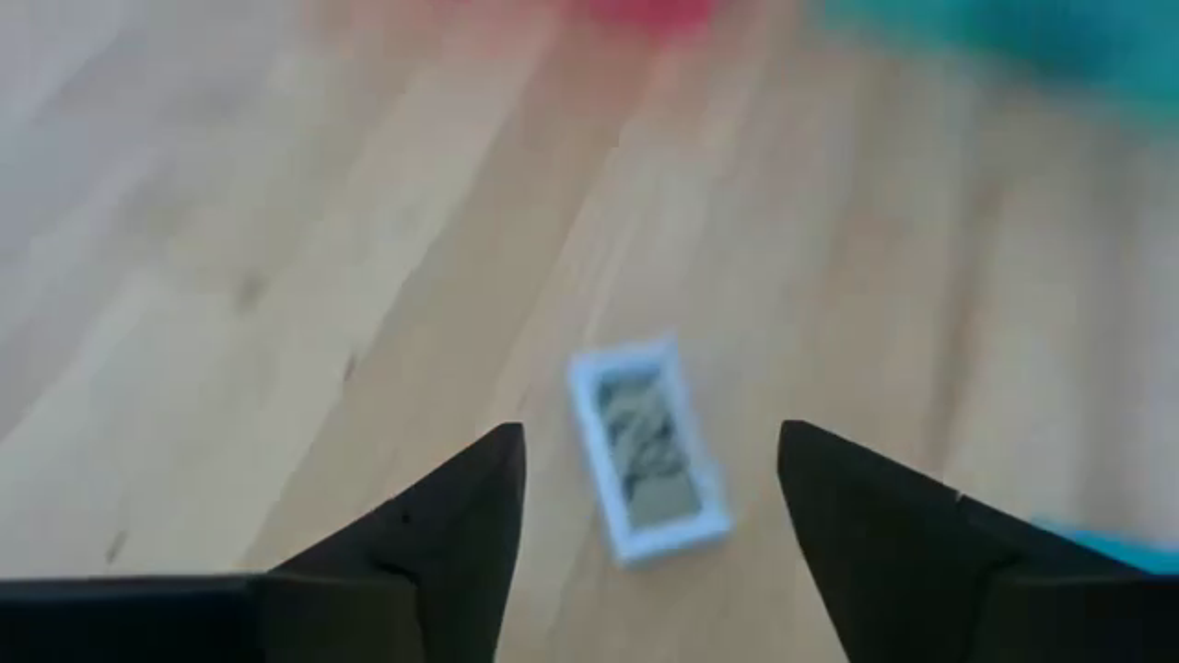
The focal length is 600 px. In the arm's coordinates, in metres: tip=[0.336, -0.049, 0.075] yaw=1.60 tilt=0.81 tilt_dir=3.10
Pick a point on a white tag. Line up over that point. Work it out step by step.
White tag: at (645, 448)
Spot straight below the gripper: (611, 513)
Error right in the picture ≈ 0.011 m
Error up in the picture ≈ 0.020 m
Picture right, in the arm's axes = (cos(yaw), sin(yaw)) = (cos(1.60), sin(1.60)) = (-0.029, 1.000)
Picture up, in the arm's axes = (-sin(yaw), cos(yaw)) = (-1.000, -0.029)
Move = error right × picture right + error up × picture up = 0.011 × (-0.029, 1.000) + 0.020 × (-1.000, -0.029) = (-0.020, 0.010) m
New position = tip + move = (0.336, -0.049) + (-0.020, 0.010) = (0.316, -0.039) m
Length of the move = √((-0.020)² + 0.010²) = 0.022 m
Lined up already (within 0.02 m)? 0.022 ≥ 0.02, so no
